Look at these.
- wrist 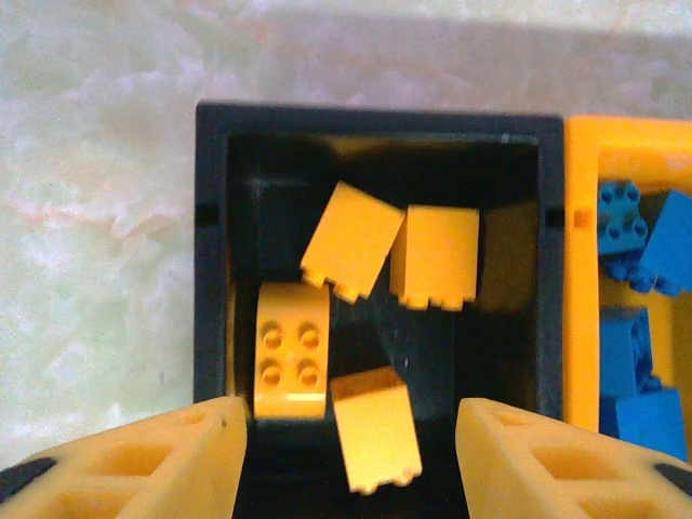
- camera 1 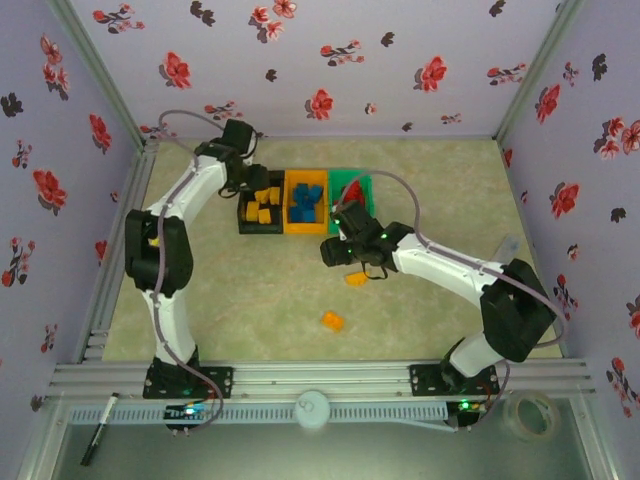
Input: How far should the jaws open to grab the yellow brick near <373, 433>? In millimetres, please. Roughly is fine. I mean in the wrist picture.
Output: 32 millimeters
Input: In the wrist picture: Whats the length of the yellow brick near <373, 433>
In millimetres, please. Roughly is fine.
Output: 47 millimeters
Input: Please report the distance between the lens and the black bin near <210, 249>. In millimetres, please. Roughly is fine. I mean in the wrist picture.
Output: 129 millimeters
